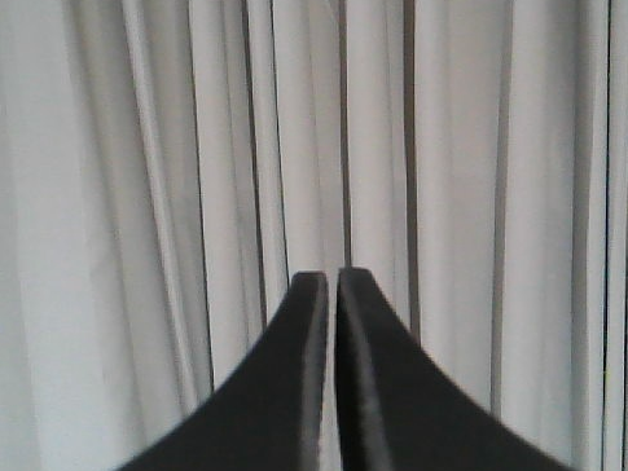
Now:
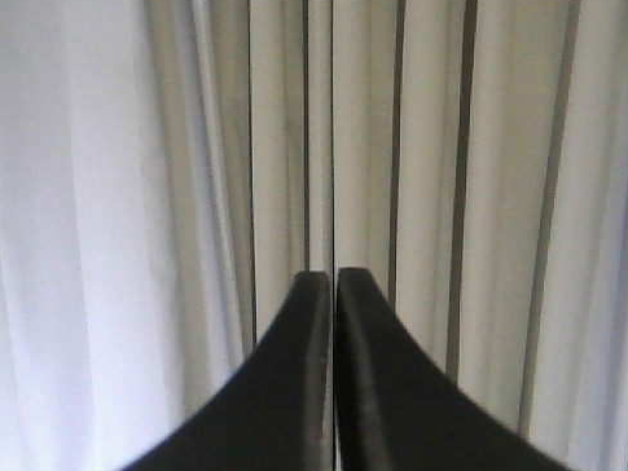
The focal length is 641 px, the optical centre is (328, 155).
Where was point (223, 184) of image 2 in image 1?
[177, 281]
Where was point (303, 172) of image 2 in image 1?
[258, 261]
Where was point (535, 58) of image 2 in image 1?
[473, 137]
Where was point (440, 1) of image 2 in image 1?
[379, 90]
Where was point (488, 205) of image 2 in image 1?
[441, 281]
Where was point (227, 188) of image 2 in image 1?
[181, 284]
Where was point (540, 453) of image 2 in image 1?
on the gripper
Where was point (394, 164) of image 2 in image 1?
[347, 247]
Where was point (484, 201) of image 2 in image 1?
[437, 278]
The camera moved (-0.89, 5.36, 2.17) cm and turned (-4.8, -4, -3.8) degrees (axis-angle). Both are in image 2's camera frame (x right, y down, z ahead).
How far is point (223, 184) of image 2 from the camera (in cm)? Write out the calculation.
In image 1: (177, 281)
Lens distortion: small
With the camera's turn undone = (177, 281) rotated by (4.8, 4, 3.8) degrees = (219, 216)
Disparity in y = 216 − 184 = 32 px
Pixels from centre = 216 − 155 = 61 px
Depth = (focal length × move down − pixels from centre × move ahead) / disparity = (641 × 5.36 − 61 × 2.17) / 32 = (3435.76 − 132.37) / 32 = 3303.39 / 32 = 103.2 cm
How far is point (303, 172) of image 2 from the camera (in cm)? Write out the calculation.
In image 1: (258, 261)
Lens distortion: small
With the camera's turn undone = (258, 261) rotated by (4.8, 4, 3.8) degrees = (298, 203)
Disparity in y = 203 − 172 = 31 px
Pixels from centre = 203 − 155 = 48 px
Depth = (focal length × move down − pixels from centre × move ahead) / disparity = (641 × 5.36 − 48 × 2.17) / 31 = (3435.76 − 104.16) / 31 = 3331.6 / 31 = 107.5 cm
